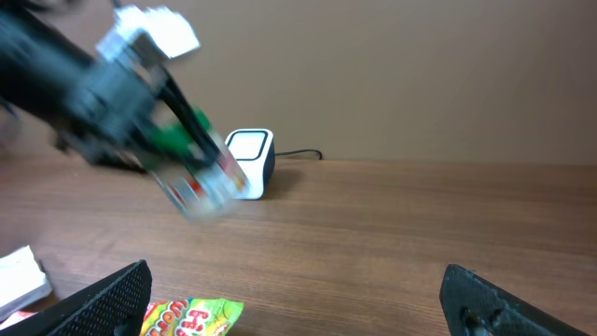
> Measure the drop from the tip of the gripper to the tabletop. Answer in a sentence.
The tips are 19.1 centimetres up.
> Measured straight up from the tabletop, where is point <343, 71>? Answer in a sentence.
Its height is 18.3 centimetres.
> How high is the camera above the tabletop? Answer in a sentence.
It's 26.2 centimetres up.
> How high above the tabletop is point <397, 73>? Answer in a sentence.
It's 17.5 centimetres up.
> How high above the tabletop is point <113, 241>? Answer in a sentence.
It's 0.0 centimetres up.
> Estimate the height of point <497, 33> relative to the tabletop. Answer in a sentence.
Its height is 23.2 centimetres.
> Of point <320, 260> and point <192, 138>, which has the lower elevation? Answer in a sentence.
Point <320, 260> is lower.
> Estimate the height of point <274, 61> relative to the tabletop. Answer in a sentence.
Its height is 20.7 centimetres.
